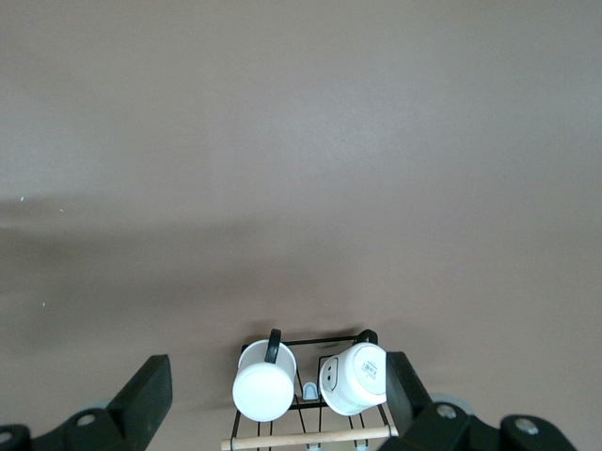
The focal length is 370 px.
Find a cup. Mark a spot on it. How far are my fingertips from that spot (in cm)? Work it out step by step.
Where the fingertips would meet: at (279, 359), depth: about 16.4 cm
Cup: at (264, 382), depth: about 50.6 cm
Forward = object depth - fingertip depth = 50.6 - 16.4 = 34.2 cm
Right of the fingertips: about -4.3 cm
Down from the fingertips: about 15.8 cm
Total distance = sqrt(forward^2 + right^2 + down^2) = sqrt(34.2^2 + (-4.3)^2 + 15.8^2) = 37.9 cm
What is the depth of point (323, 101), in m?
0.59
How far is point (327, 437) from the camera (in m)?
0.51
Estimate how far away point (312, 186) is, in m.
0.61
